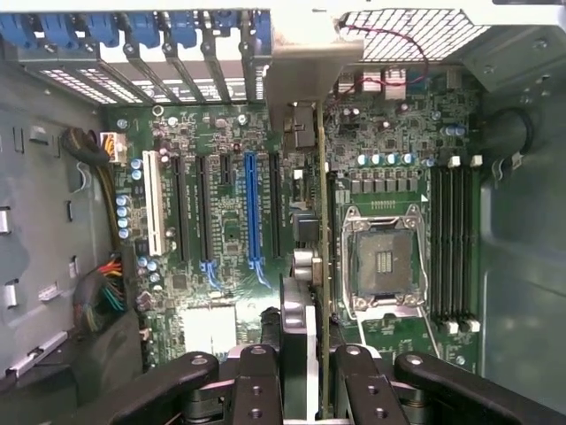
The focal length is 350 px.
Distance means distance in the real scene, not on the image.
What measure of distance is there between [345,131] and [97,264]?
0.23m

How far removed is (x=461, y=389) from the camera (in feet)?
0.28

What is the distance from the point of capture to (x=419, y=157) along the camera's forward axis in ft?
1.01

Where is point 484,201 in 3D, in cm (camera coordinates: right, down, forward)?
(18.2, -1.4, 31.2)

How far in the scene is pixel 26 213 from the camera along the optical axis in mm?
193

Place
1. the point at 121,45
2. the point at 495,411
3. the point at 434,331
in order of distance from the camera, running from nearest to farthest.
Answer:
the point at 495,411 → the point at 121,45 → the point at 434,331

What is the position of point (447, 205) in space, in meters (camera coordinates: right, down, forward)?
(0.148, -0.010, 0.310)

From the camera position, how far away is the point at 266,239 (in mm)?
303

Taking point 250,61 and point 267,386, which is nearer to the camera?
point 267,386

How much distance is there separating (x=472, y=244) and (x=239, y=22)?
27.1 cm

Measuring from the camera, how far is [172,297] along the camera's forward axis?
0.994 feet

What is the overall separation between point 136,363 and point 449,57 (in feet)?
1.10

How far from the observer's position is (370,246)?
0.31m

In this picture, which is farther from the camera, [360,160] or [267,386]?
[360,160]

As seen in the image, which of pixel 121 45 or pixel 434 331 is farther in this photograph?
pixel 434 331

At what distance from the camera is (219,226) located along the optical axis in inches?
11.83

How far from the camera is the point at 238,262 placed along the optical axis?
0.30 m

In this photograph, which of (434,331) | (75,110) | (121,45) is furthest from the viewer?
(434,331)

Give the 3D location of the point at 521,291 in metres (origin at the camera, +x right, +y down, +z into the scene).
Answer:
(0.188, 0.059, 0.271)

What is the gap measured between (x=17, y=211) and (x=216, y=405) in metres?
0.17

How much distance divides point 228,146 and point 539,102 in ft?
0.77

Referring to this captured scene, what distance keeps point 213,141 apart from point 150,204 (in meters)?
0.07

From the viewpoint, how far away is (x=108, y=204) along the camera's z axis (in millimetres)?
289
